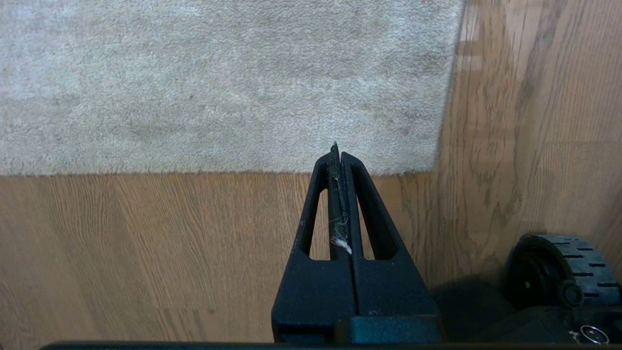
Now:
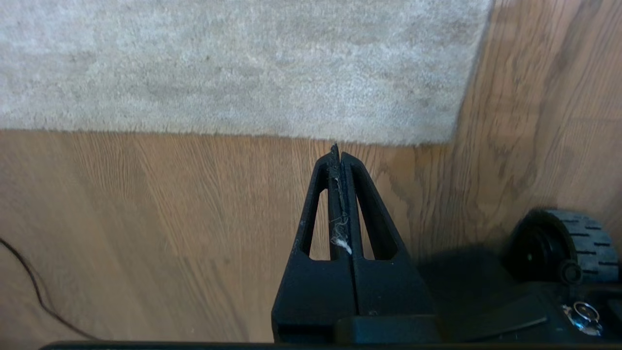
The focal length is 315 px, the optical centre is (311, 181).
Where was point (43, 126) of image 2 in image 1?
[19, 171]
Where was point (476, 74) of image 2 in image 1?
[451, 103]
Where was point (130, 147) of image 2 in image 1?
[110, 190]
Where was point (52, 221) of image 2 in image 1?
[20, 275]
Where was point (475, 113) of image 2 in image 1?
[455, 141]
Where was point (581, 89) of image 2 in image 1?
[550, 114]
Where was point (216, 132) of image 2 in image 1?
[200, 170]
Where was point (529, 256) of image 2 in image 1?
[527, 284]
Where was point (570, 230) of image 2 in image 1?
[563, 252]
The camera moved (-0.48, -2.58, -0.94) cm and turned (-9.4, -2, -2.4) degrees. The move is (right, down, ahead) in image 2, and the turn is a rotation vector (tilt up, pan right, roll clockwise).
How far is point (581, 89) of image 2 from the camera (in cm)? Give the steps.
In image 1: (550, 114)
Lens distortion: small
Corrected for the turn = (550, 114) rotated by (9.4, 2, 2.4) degrees = (584, 66)
Shift in y = 66 - 89 = -23 px
Pixels from centre = 66 - 181 = -115 px
Depth = (focal length * move down - pixels from centre * move ahead) / shift = (315 * (-2.58) - (-115) * (-0.94)) / (-23) = (-812.7 - 108.1) / (-23) = -920.8 / (-23) = 40.0 cm
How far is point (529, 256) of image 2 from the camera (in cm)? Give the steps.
In image 1: (527, 284)
Lens distortion: small
Corrected for the turn = (527, 284) rotated by (9.4, 2, 2.4) degrees = (531, 240)
Shift in y = 240 - 256 = -16 px
Pixels from centre = 240 - 181 = 59 px
Depth = (focal length * move down - pixels from centre * move ahead) / shift = (315 * (-2.58) - 59 * (-0.94)) / (-16) = (-812.7 - (-55.46)) / (-16) = -757.24 / (-16) = 47.3 cm
